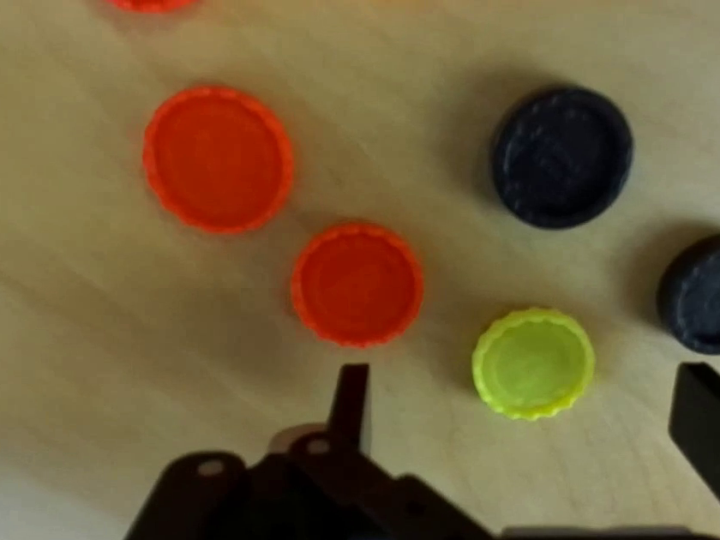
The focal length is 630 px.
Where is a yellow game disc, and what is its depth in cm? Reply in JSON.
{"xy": [532, 352], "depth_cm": 16.4}
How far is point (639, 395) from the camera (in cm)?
17.7
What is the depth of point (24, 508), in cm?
18.7
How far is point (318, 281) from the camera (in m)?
0.15
